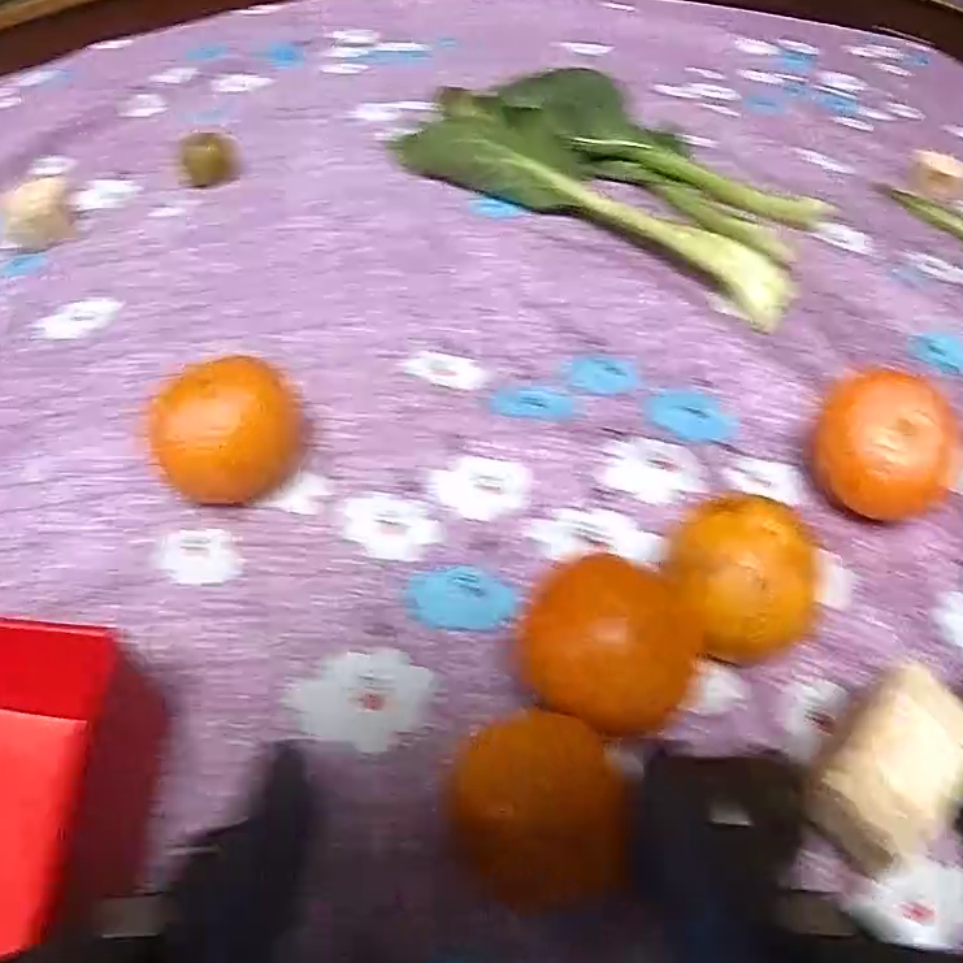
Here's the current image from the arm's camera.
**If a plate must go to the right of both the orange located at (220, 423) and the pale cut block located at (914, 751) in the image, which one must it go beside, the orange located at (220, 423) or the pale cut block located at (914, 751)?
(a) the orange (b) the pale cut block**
b

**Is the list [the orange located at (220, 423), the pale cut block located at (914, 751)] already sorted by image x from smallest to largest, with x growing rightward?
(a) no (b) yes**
b

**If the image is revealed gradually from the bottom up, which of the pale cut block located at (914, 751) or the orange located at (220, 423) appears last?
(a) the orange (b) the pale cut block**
a

